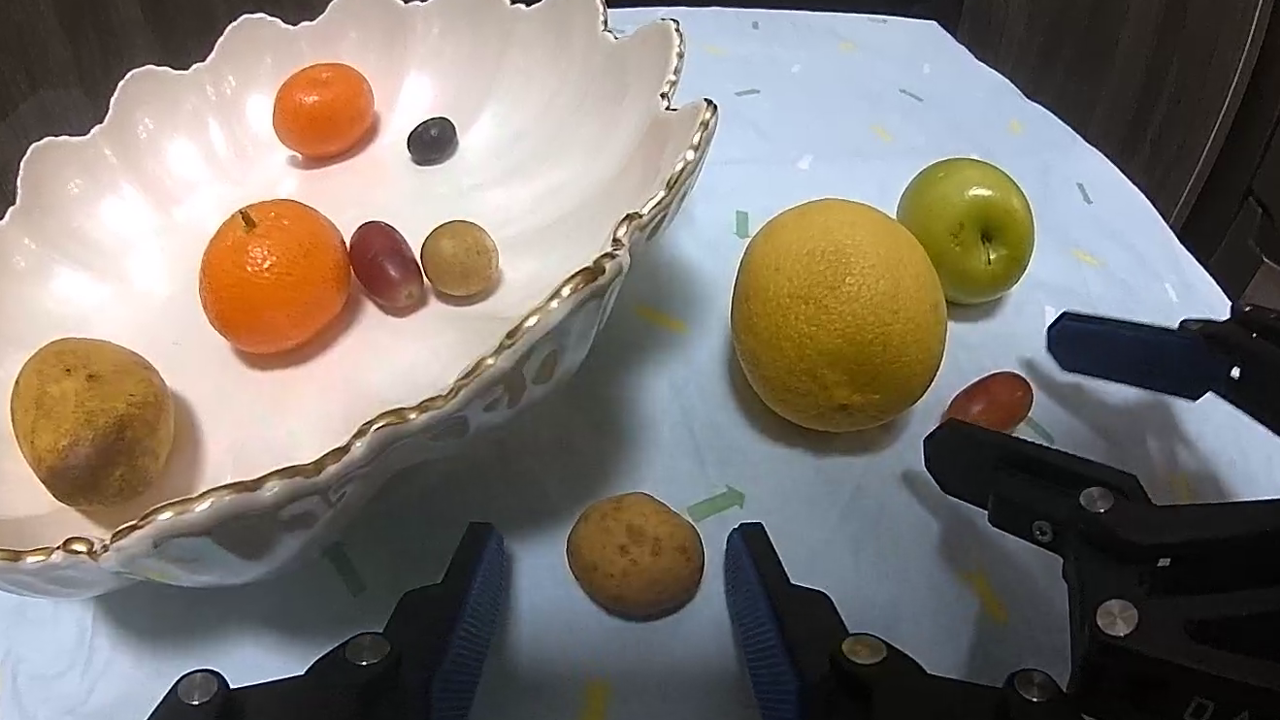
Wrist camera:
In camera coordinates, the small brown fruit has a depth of 4 in.
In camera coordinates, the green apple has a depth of 6 in.
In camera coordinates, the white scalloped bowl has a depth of 8 in.
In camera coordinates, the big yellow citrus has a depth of 5 in.
